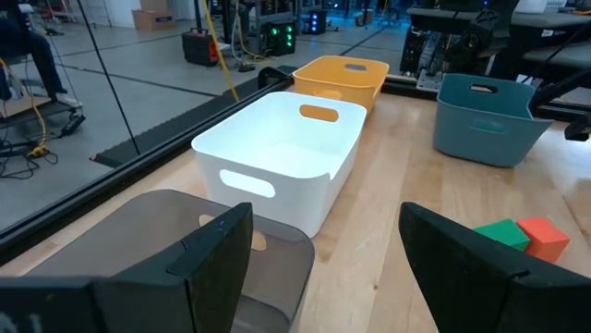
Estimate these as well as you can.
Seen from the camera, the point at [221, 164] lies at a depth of 269 millimeters.
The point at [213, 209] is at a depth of 217 millimeters.
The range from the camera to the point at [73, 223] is 302 millimeters.
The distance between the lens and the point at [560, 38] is 870 millimeters.
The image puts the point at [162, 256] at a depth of 67 millimeters.
